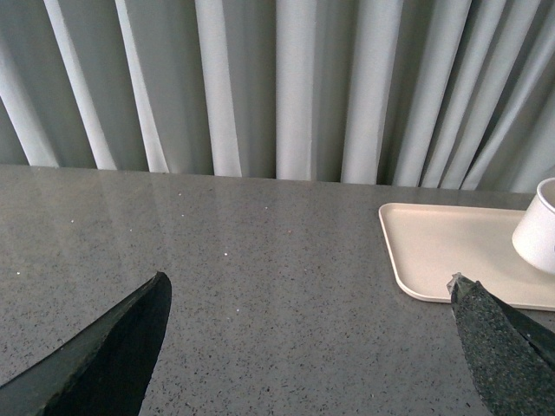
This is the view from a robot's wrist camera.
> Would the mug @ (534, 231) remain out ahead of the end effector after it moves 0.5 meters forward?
no
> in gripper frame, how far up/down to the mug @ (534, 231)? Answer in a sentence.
It's 0.153 meters down in the gripper's frame.
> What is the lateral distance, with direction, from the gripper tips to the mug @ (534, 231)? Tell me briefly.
Something like 0.297 meters to the right.
